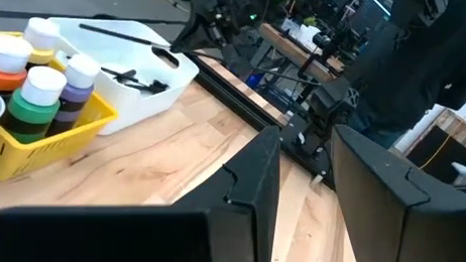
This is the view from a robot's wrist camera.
- the yellow basket at pixel (8,158) L/R: left
- end effector to the yellow basket at pixel (8,158) axial: 126 millimeters
